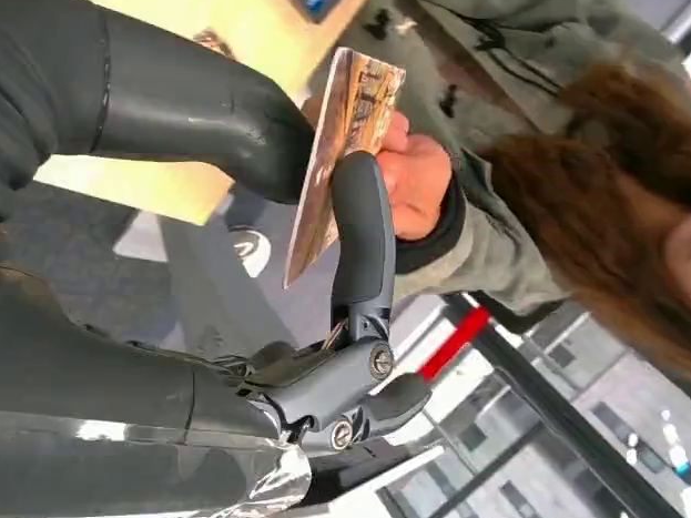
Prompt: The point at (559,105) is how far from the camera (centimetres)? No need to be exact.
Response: Depth: 67 centimetres.

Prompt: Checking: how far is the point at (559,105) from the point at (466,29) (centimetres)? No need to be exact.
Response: They're about 19 centimetres apart.

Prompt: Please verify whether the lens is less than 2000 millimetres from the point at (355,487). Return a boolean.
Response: true

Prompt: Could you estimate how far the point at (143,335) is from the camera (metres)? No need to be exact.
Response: It's 1.84 metres away.

